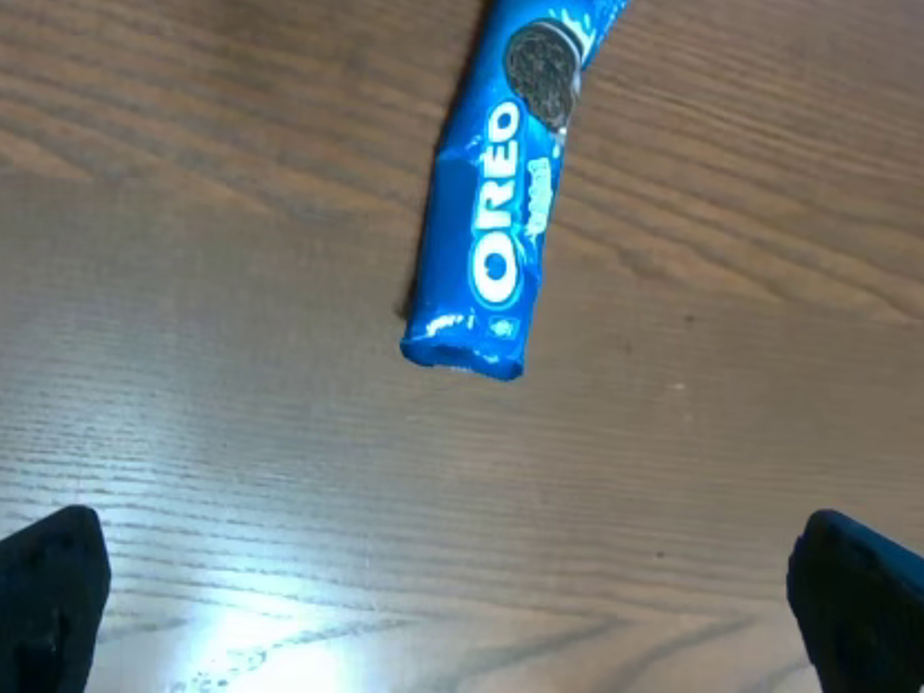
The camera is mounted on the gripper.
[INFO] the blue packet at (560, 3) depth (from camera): 31.0 cm
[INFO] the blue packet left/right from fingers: right 4.9 cm
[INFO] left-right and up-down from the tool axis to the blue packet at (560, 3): right 4.9 cm, up 4.9 cm
